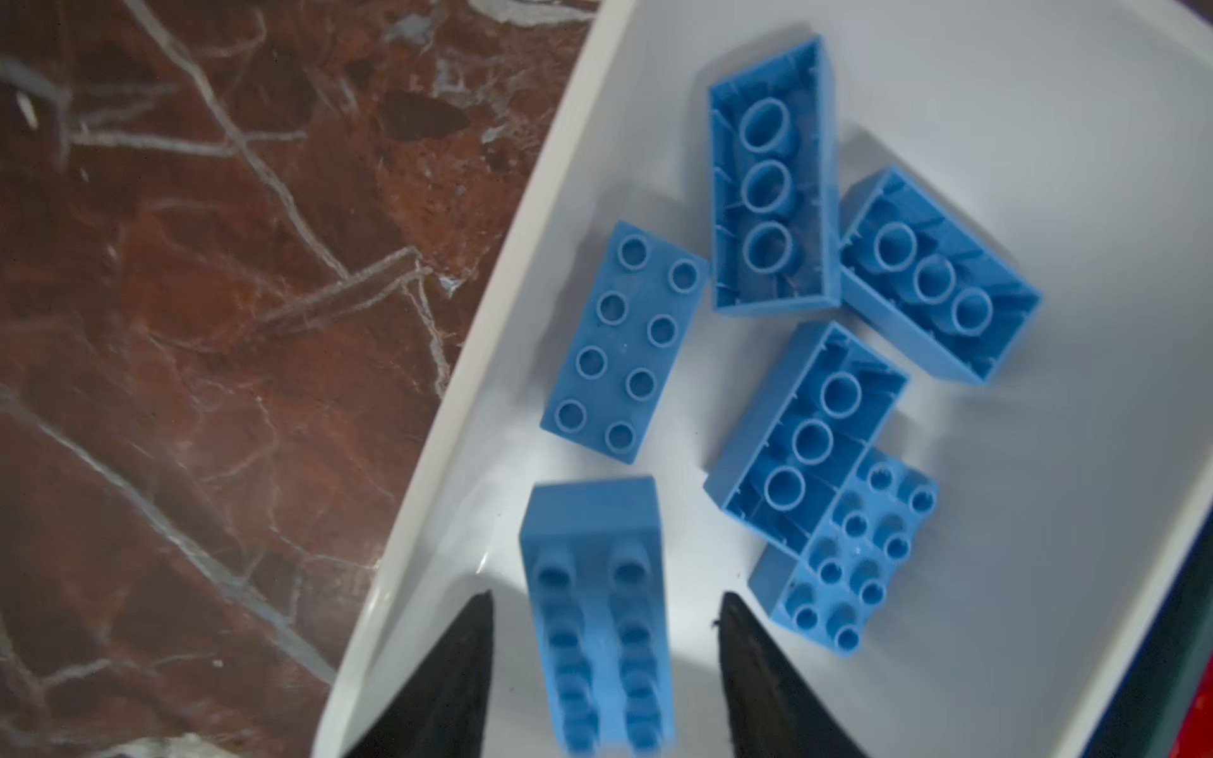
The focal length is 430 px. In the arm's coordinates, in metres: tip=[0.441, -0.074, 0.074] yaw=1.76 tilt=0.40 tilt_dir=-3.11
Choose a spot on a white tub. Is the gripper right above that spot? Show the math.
White tub: pixel (1081, 197)
Where the gripper would land: (600, 623)
Offset right in the image ≈ 0.135 m
Offset up in the image ≈ 0.094 m
Image right, in the arm's axes = (cos(yaw), sin(yaw)) = (cos(1.76), sin(1.76)) = (-0.188, 0.982)
Image up, in the arm's axes = (-sin(yaw), cos(yaw)) = (-0.982, -0.188)
Move = offset right × image right + offset up × image up = 0.135 × (-0.188, 0.982) + 0.094 × (-0.982, -0.188) = (-0.118, 0.115) m
Target = tip + move = (0.441, -0.074) + (-0.118, 0.115) = (0.323, 0.041) m
Length of the move = √((-0.118)² + 0.115²) = 0.165 m
Lined up (within 0.02 m)? 0.165 ≥ 0.02, so no
